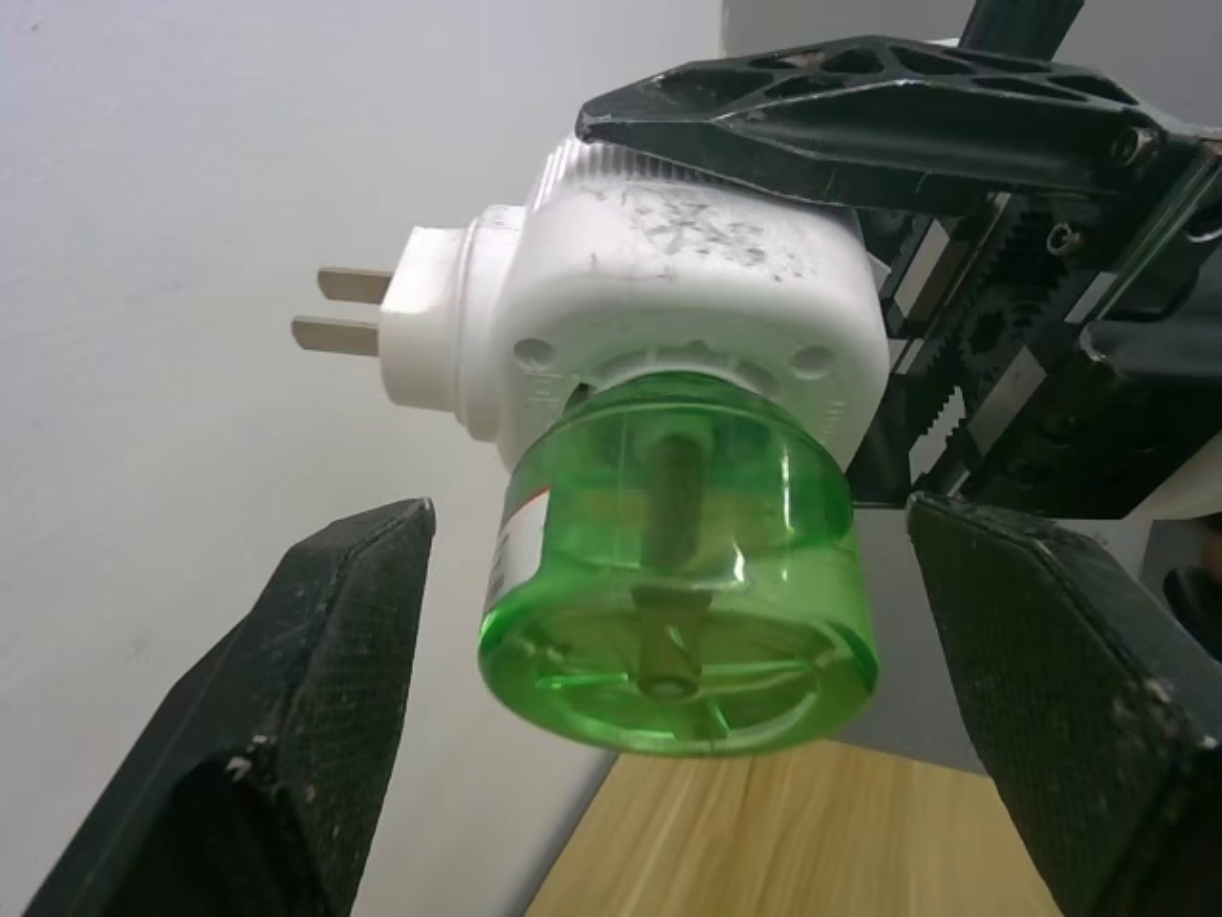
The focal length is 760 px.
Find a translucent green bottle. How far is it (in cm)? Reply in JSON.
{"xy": [676, 593], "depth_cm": 7.6}
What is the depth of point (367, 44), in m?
0.27
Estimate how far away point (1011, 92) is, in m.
0.09
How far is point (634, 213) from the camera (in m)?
0.09
